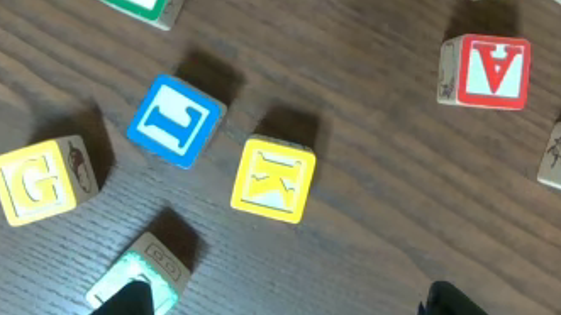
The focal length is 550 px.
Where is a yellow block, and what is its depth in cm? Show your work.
Position in the image: (277, 163)
Endpoints: (264, 215), (283, 143)
Size in the image = sqrt((283 - 264)^2 + (215 - 143)^2) = 74 px
Physical size ≈ 3.1 cm
Distance from the camera = focal length * physical size / size in the image = 550 * 3.1 / 74 = 23.0 cm
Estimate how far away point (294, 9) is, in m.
0.26
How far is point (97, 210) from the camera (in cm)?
25.7
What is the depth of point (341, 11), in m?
0.26
